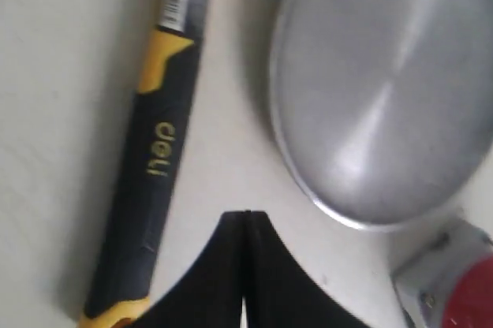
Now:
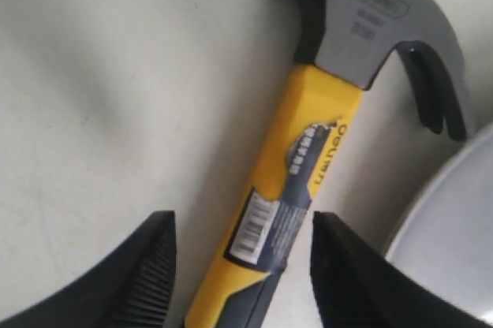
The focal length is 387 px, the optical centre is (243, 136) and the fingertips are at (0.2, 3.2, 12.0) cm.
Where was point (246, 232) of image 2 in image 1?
[166, 6]
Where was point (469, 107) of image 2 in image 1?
out of view
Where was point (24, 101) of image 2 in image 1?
out of view
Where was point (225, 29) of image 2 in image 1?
out of view
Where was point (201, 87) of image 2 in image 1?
out of view
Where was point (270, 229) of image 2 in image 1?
[185, 4]
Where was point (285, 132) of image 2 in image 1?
out of view
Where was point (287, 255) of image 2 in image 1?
[203, 28]
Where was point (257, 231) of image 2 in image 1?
[175, 4]
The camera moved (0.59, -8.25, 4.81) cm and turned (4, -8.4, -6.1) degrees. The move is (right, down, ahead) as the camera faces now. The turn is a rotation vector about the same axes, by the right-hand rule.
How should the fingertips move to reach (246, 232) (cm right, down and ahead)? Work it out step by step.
In image 1: (166, 6)
Lens distortion: small
Without the rotation = (166, 6) rotated by (-4, 8.4, 6.1) degrees = (237, 33)
Disparity in y = 33 - 232 = -199 px
Pixels from centre = 33 - 136 = -103 px
Depth = (focal length * move down - pixels from centre * move ahead) / disparity = (387 * (-8.25) - (-103) * 4.81) / (-199) = (-3192.75 - (-495.43)) / (-199) = -2697.32 / (-199) = 13.6 cm
Right of the camera = (x - centre x) * depth / focal length = (246 - 243) * 13.6 / 387 = 0.1 cm
Down from the camera = (y - centre y) * depth / focal length = (232 - 136) * 13.6 / 387 = 3.4 cm
From the fingertips = (right, down, depth) - fingertips = (0.1, 3.4, 13.6) - (0.2, 3.2, 12.0) = (-0.1, 0.2, 1.6) cm
If I closed now, would that point be between the fingertips? maybe
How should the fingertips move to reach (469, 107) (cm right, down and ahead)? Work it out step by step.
In image 1: out of view, so can't triangulate
Estimated depth ≈ 13.8 cm
Right of the camera = (x - centre x) * depth / focal length = (469 - 243) * 13.8 / 387 = 8.1 cm
Down from the camera = (y - centre y) * depth / focal length = (107 - 136) * 13.8 / 387 = -1.0 cm
From the fingertips = (right, down, depth) - fingertips = (8.1, -1.0, 13.8) - (0.2, 3.2, 12.0) = (7.9, -4.2, 1.8) cm
If I closed now, would that point be between the fingertips? no
